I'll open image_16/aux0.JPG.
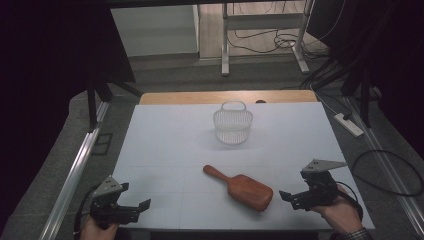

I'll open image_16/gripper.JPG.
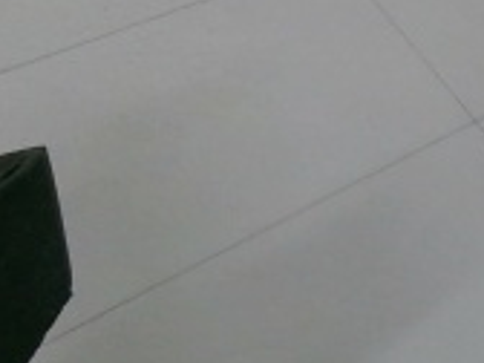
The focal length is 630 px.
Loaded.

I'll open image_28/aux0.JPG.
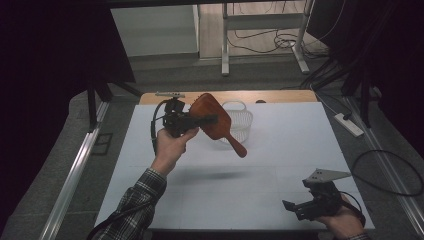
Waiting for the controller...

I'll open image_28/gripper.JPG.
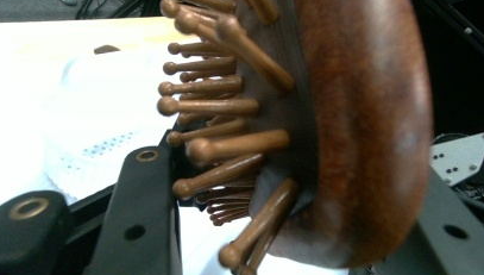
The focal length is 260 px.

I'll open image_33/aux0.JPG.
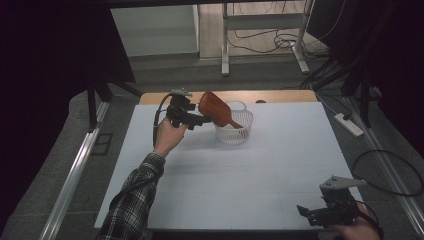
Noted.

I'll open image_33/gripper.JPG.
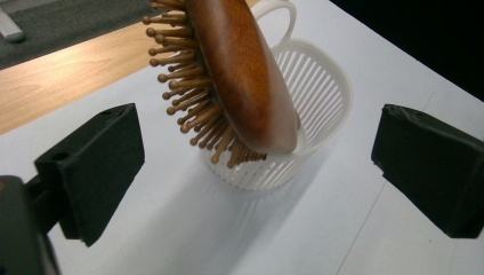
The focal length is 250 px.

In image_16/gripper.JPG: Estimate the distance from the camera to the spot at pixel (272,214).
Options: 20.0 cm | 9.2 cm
20.0 cm
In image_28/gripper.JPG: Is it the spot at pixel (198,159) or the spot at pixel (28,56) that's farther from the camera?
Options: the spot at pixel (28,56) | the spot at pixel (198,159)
the spot at pixel (28,56)
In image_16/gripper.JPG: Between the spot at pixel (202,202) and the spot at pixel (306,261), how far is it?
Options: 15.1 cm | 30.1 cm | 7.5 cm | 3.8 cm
3.8 cm
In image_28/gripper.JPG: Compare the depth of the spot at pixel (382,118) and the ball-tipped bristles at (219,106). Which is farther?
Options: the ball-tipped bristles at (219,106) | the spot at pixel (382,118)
the ball-tipped bristles at (219,106)
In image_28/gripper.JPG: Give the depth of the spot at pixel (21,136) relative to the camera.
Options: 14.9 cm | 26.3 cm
26.3 cm
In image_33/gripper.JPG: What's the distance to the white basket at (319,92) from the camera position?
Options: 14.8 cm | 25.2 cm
25.2 cm
